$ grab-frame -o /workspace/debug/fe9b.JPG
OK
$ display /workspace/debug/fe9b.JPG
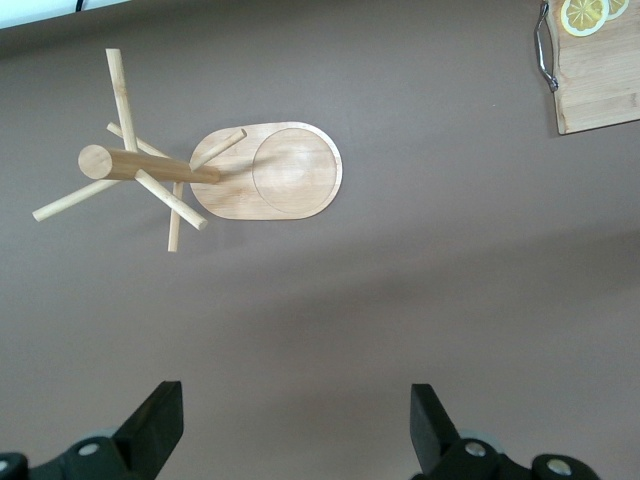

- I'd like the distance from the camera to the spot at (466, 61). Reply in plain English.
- I'd estimate 54 cm.
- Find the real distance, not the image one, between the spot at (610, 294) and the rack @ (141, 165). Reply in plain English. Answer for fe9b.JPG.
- 66 cm or so.
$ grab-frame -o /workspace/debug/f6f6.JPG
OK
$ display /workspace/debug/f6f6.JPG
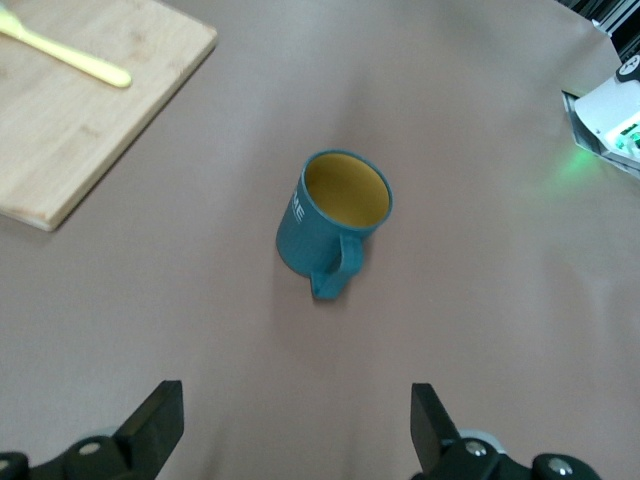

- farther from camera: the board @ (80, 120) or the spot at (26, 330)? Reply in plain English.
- That would be the board @ (80, 120).
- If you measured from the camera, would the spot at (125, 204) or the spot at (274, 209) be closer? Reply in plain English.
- Closer: the spot at (125, 204)
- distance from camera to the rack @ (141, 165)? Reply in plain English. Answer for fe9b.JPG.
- Close to 32 cm.
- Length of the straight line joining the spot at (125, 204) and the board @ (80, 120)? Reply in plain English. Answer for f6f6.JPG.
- I get 9 cm.
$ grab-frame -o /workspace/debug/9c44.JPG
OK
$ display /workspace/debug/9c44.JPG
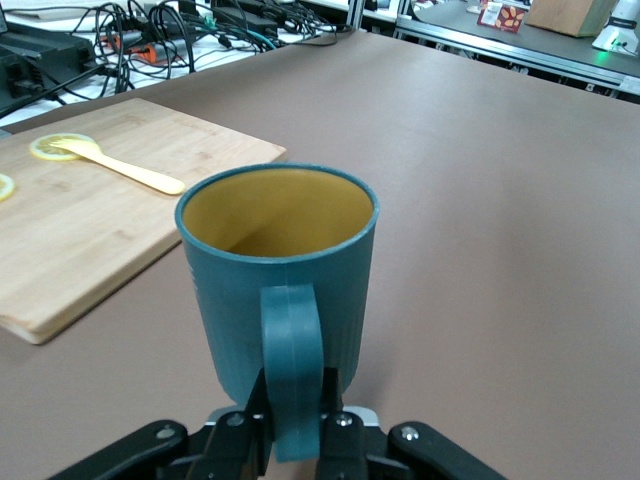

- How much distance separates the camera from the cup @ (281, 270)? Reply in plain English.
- 13 cm or so.
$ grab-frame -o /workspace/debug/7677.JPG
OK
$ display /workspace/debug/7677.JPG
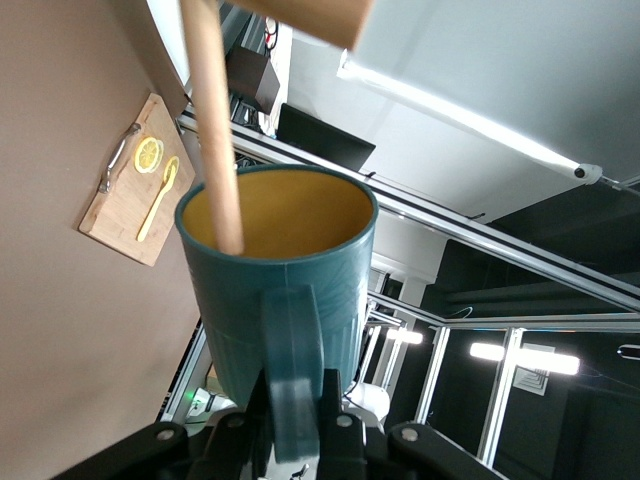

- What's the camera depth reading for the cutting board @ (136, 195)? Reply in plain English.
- It's roughly 65 cm from the lens.
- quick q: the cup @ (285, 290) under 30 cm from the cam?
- yes
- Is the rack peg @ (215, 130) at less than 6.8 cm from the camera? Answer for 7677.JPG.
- no
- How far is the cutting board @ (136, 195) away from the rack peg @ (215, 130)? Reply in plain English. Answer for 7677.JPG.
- I get 61 cm.
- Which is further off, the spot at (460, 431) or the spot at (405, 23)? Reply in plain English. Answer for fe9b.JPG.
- Farther: the spot at (460, 431)
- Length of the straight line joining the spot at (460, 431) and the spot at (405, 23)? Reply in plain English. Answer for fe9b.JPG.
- Around 62 cm.
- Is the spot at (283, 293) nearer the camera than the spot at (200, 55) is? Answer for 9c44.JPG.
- yes
